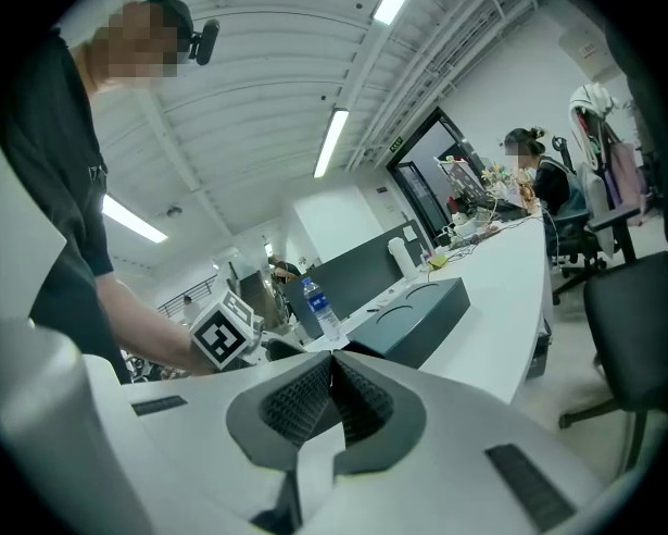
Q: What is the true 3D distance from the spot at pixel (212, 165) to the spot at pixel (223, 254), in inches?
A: 92 inches.
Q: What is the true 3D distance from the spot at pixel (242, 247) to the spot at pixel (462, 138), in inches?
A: 202 inches.
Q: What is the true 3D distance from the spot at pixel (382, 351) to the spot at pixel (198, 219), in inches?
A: 131 inches.
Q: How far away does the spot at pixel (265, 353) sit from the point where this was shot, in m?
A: 0.22 meters.
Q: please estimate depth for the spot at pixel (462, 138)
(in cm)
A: 208 centimeters.
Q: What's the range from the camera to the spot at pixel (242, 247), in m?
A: 3.58 meters.
